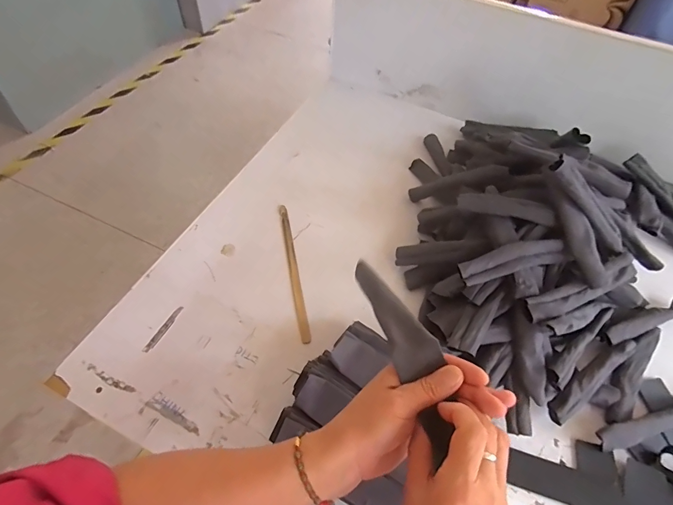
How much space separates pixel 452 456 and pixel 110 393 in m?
0.47

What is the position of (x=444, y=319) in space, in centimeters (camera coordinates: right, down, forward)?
(15.5, 9.6, 55.2)

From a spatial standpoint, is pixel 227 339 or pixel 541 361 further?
pixel 227 339

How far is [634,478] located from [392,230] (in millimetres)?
483

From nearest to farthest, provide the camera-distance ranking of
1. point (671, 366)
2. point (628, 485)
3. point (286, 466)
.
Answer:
point (286, 466) < point (628, 485) < point (671, 366)

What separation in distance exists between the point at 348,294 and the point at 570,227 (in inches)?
13.41

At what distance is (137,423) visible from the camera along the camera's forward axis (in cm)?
50.5

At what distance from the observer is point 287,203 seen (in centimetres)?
72.9

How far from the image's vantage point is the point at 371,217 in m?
0.73

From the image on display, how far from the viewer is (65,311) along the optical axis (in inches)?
58.58

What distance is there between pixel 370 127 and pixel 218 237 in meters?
0.43

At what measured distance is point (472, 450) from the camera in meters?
0.27

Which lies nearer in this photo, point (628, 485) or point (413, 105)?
point (628, 485)

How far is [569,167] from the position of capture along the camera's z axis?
505 millimetres

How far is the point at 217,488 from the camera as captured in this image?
0.32m

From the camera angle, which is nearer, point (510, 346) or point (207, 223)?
point (510, 346)

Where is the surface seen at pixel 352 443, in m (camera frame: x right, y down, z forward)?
(0.013, 0.154, 0.310)

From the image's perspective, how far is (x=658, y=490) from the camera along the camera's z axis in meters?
0.48

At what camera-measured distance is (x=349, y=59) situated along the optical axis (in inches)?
35.67

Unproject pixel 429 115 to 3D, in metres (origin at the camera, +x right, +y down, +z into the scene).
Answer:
(0.215, -0.318, 0.891)

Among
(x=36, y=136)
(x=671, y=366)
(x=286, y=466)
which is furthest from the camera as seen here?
(x=36, y=136)

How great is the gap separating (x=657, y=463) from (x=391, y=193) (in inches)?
22.34

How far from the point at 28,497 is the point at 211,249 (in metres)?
0.43
